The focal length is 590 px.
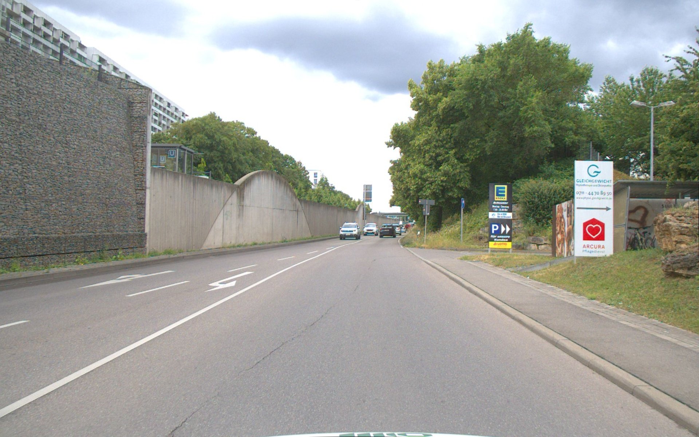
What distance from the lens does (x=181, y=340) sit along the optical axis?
7.58m

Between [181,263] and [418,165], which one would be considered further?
[418,165]

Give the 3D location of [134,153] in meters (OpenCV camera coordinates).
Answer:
(-8.17, -2.17, 21.75)

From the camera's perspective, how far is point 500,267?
61.4 feet

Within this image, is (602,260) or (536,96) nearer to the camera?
(602,260)

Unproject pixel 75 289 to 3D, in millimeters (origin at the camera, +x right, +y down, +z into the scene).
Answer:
(-6202, 1583, 13050)

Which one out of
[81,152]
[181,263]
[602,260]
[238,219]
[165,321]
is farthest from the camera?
[238,219]

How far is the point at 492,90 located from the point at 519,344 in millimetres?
34740

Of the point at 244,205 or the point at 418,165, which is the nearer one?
the point at 244,205

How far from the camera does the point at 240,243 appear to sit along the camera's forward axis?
33.0m

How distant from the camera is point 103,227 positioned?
19.4 metres

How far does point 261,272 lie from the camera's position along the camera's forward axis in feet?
57.5

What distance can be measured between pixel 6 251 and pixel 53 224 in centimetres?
242

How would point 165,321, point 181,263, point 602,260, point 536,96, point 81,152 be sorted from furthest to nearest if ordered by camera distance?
point 536,96, point 181,263, point 81,152, point 602,260, point 165,321

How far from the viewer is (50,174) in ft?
54.9

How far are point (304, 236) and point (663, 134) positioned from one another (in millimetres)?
36214

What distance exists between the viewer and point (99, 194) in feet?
63.1

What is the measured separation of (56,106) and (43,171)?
6.78ft

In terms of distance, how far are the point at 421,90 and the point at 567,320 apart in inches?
1488

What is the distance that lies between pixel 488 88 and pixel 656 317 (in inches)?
1296

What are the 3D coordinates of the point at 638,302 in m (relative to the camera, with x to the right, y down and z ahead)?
(4.92, 1.46, 10.21)

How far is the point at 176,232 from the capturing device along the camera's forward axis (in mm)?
24496

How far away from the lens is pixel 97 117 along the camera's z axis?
64.2 feet
